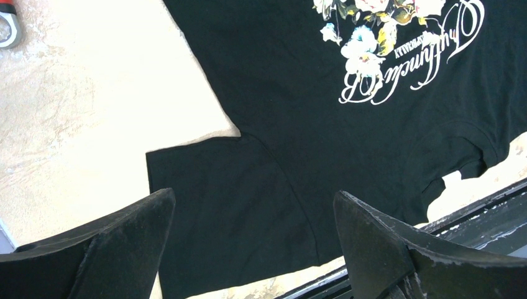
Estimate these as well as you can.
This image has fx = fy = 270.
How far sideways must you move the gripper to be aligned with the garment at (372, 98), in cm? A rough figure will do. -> 14 cm to the right
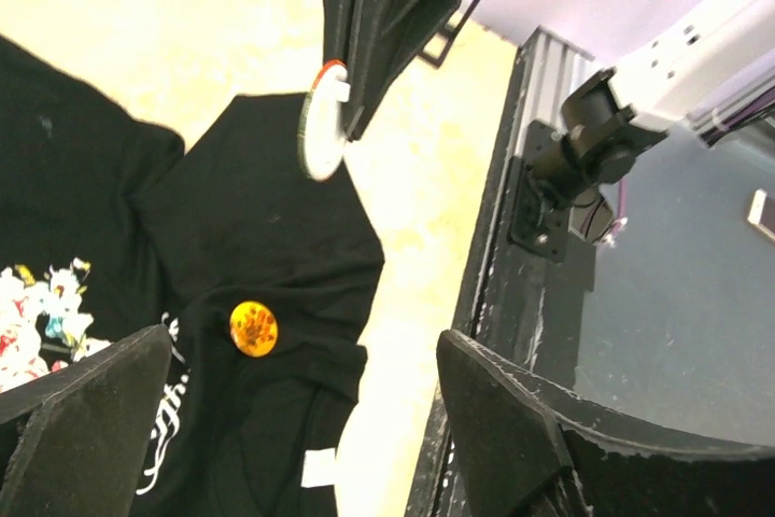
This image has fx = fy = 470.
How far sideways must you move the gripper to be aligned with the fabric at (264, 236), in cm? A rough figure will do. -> 5 cm to the left
